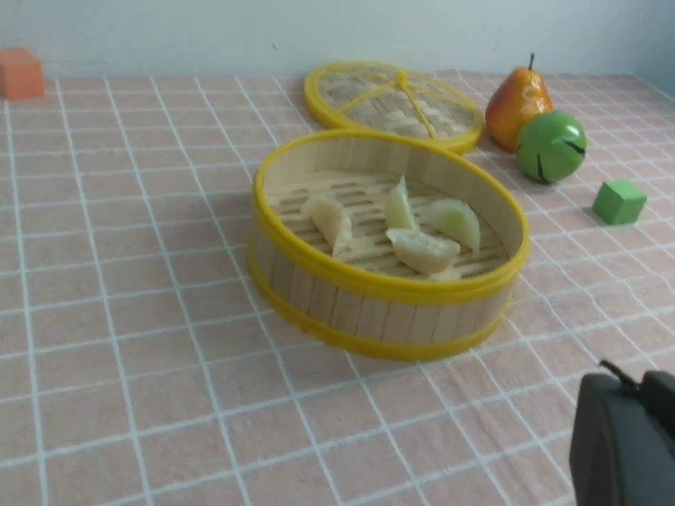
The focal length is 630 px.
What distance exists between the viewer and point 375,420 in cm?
41.3

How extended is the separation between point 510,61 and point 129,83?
54.1cm

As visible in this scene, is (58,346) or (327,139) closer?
(58,346)

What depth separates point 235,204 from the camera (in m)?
0.58

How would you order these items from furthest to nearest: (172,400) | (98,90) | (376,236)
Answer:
(98,90), (376,236), (172,400)

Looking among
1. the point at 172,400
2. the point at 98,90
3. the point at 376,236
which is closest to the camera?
the point at 172,400

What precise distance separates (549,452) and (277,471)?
18.5 centimetres

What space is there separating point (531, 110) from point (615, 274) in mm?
221

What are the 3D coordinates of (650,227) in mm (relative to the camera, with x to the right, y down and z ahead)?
(345, -28, 680)

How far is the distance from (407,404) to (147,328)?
0.604ft

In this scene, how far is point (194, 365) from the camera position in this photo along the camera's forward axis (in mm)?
423

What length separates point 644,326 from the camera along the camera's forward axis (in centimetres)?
53.0

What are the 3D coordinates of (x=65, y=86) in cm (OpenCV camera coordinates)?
(-28.8, -17.7, 70.4)

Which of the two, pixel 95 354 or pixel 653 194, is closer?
pixel 95 354

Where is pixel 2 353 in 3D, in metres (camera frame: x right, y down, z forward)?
(-0.203, 0.062, 0.403)

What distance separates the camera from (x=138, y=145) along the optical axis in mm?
636

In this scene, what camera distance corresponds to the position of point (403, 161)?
575 mm

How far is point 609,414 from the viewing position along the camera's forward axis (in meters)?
0.10

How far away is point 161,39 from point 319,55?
0.647ft

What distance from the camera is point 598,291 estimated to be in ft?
1.86

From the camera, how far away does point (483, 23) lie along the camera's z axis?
892mm

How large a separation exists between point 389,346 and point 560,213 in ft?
1.06

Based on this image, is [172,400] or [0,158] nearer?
[172,400]
